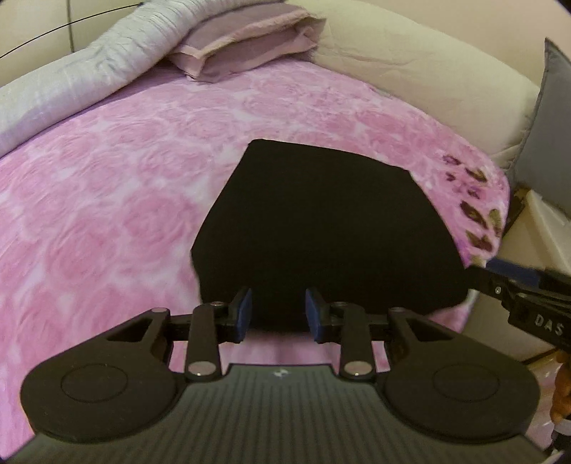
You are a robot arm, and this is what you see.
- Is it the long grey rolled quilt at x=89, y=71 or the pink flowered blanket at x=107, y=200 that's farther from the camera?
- the long grey rolled quilt
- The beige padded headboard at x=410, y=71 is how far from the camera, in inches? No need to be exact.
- 23 in
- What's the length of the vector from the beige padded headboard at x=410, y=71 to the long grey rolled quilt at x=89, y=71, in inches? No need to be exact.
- 34 in
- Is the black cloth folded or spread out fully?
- The black cloth is folded.
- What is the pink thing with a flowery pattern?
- A bed cover or sheet
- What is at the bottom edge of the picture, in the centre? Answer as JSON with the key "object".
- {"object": "black robot gripper"}
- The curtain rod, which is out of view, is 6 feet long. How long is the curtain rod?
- The curtain rod is 6 feet long.
